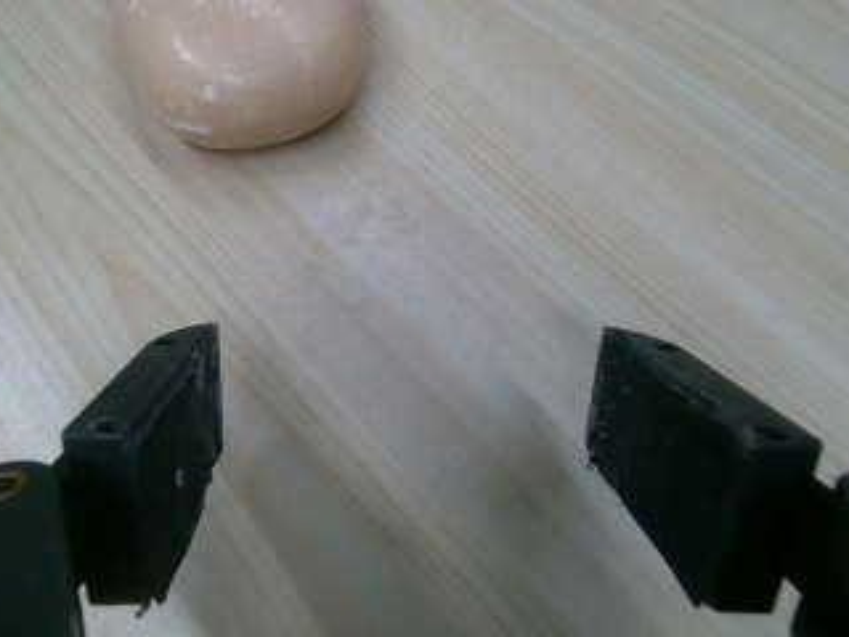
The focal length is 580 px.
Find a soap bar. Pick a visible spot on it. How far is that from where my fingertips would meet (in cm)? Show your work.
Where the fingertips would meet: at (394, 351), depth ≈ 11.2 cm
Soap bar: at (242, 65), depth ≈ 11.8 cm
Ahead = object depth − fingertip depth = 11.8 − 11.2 = 0.6 cm
Right of the fingertips ≈ -3.1 cm
Down from the fingertips ≈ -5.8 cm
Straight-line distance = √(ahead² + right² + down²) = √(0.6² + (-3.1)² + (-5.8)²) = 6.6 cm
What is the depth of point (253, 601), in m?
0.106
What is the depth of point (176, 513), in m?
0.075
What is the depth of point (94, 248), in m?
0.130
